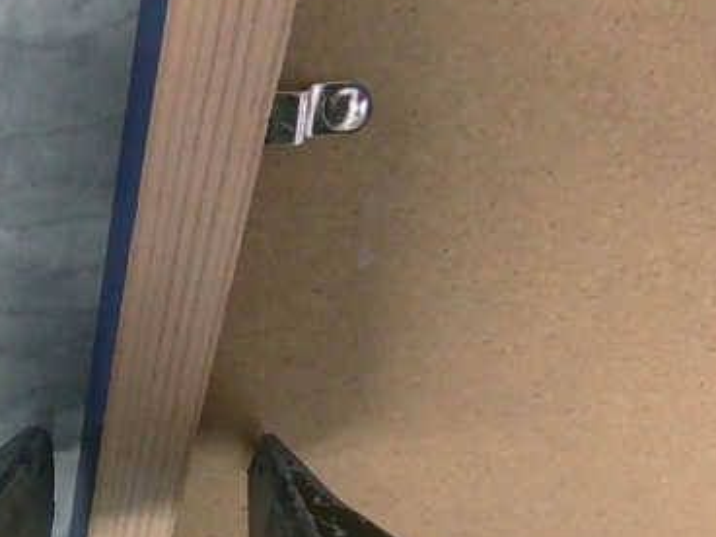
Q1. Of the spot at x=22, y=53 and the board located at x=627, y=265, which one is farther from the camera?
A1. The board located at x=627, y=265, by depth.

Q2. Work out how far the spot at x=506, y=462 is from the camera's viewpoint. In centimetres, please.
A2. 17.0 centimetres or so.

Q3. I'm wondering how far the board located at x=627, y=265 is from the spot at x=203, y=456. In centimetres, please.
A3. Estimated: 7.9 centimetres.

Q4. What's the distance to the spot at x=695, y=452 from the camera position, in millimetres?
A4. Depth: 185 millimetres.

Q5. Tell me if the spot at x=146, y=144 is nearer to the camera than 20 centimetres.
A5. Yes.

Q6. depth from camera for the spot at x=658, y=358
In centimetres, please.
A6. 16.7 centimetres or so.

